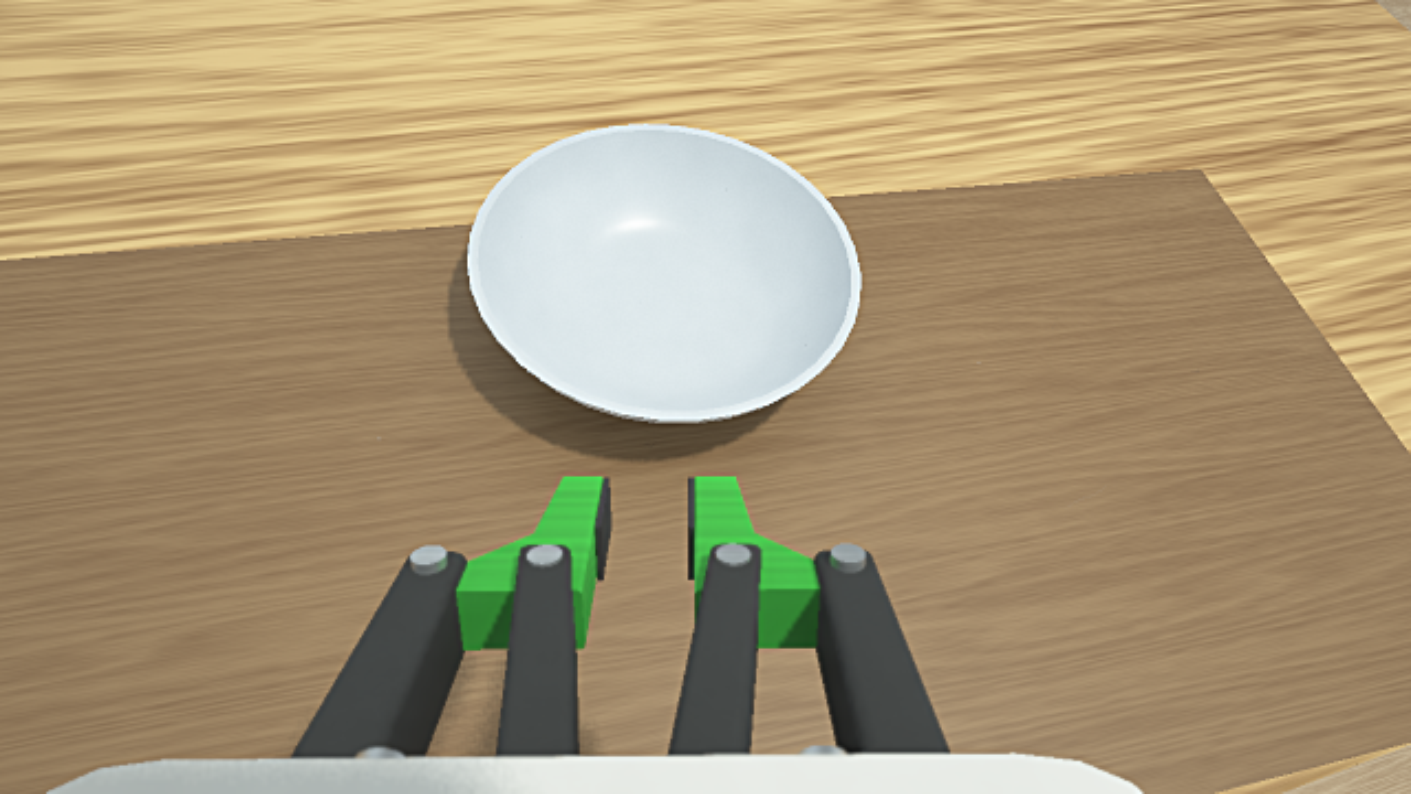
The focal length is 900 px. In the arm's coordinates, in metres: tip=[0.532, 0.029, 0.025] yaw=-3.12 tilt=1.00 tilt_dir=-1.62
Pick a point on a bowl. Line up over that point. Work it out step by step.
Bowl: pixel (664, 272)
Where the gripper would land if lowered vertically: (620, 695)
Error right in the image: about 0.009 m
Error up in the image: about 0.144 m
Image right, in the arm's axes = (cos(yaw), sin(yaw)) = (cos(-3.12), sin(-3.12)) = (-1.000, -0.022)
Image up, in the arm's axes = (-sin(yaw), cos(yaw)) = (0.022, -1.000)
Move = error right * image right + error up * image up = 0.009 * (-1.000, -0.022) + 0.144 * (0.022, -1.000) = (-0.006, -0.144) m
New position = tip + move = (0.532, 0.029) + (-0.006, -0.144) = (0.526, -0.115) m
Distance to move = sqrt((-0.006)^2 + (-0.144)^2) = 0.144 m
Lined up to begin with (within 0.02 m)? 0.144 >= 0.02, so no
